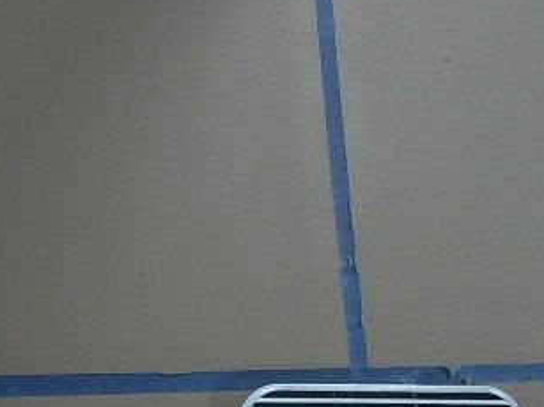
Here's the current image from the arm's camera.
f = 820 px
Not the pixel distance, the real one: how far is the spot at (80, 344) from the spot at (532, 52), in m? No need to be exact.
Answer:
0.32 m
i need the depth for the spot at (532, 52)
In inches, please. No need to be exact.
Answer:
20 in
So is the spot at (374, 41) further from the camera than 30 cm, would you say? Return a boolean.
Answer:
true
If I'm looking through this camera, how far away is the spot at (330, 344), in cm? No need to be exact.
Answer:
42 cm
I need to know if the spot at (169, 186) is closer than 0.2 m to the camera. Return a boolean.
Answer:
false
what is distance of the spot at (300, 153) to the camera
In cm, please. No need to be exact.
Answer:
45 cm
